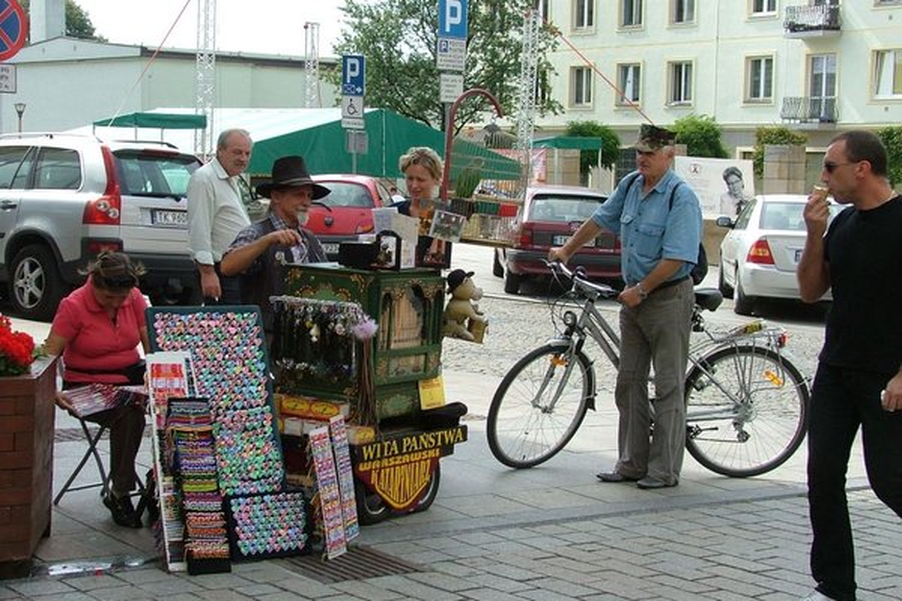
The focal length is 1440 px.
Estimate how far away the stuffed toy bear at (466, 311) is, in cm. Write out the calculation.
Opposite edges: (470, 271), (464, 341)
True span ≈ 35.2 cm
Span in pixels = √((470 - 464)² + (341 - 271)²) = 70 px
Distance = focal length · true span / span in pixels = 1440 · 35.2 / 70 = 724.1 cm
